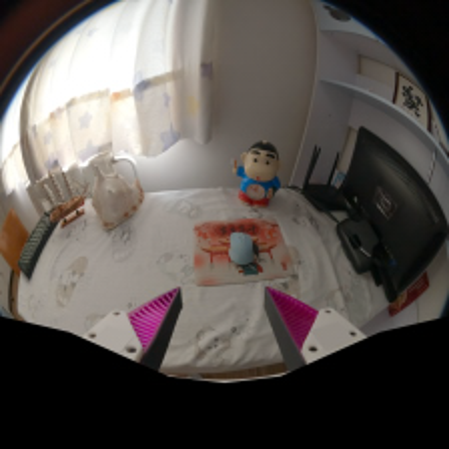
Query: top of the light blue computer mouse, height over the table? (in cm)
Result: It reaches 4.4 cm.
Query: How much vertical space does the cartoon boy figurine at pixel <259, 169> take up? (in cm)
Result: It stands 20.8 cm high.
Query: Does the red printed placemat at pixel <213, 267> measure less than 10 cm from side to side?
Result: no
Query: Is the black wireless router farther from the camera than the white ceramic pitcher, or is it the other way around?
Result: The more distant is the black wireless router.
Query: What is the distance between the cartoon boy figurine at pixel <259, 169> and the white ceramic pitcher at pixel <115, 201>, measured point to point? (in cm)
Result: Roughly 44.0 cm.
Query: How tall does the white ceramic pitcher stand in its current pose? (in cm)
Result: It stands 15.1 cm high.
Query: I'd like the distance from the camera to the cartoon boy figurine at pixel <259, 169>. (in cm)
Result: It's roughly 48.2 cm from the lens.
